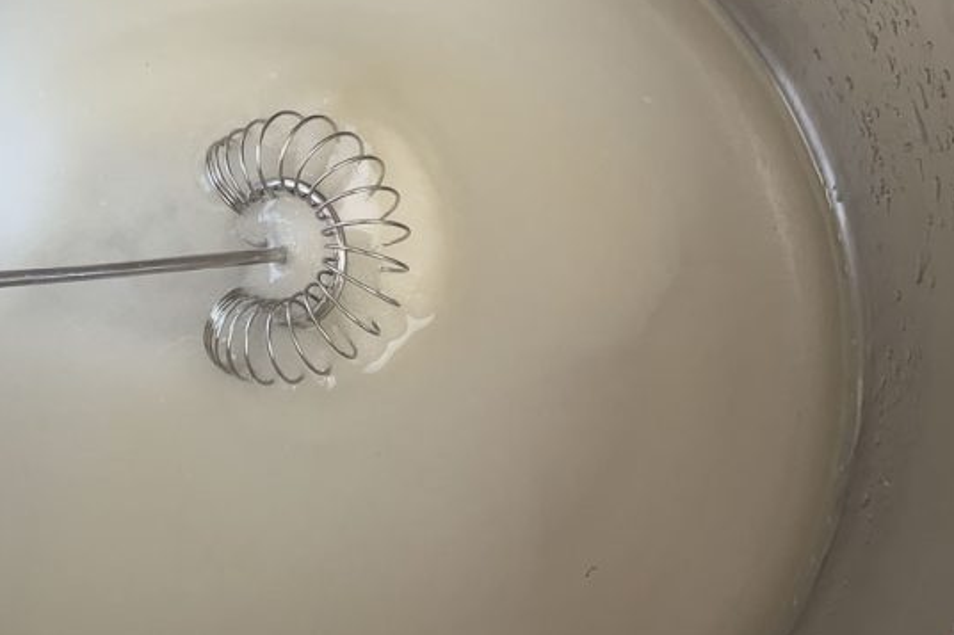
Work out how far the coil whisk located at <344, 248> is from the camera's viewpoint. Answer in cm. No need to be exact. 35 cm
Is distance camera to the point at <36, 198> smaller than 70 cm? yes
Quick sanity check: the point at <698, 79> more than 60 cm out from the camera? no
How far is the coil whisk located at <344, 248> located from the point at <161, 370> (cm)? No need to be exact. 4 cm
